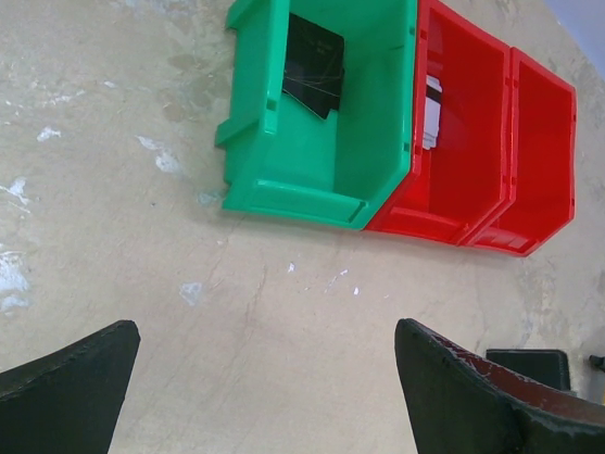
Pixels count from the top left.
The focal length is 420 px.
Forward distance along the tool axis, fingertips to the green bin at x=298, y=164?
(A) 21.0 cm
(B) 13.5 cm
(A) 21.0 cm

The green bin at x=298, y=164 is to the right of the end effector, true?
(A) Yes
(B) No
(A) Yes

